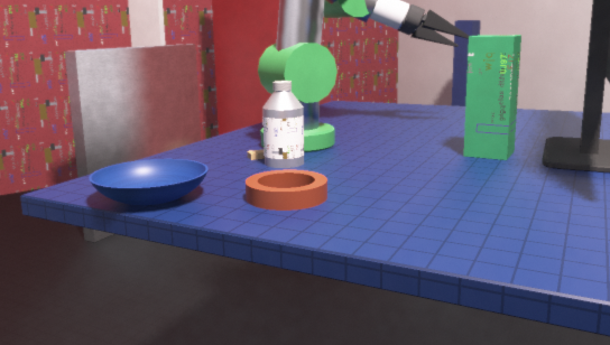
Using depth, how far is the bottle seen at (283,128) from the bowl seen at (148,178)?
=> roughly 22.1cm
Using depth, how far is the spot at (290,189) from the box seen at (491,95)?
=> roughly 41.1cm
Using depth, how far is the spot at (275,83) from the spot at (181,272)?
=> roughly 126.6cm
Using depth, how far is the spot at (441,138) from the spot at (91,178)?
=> roughly 67.3cm
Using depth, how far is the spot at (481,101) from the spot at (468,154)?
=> roughly 9.2cm
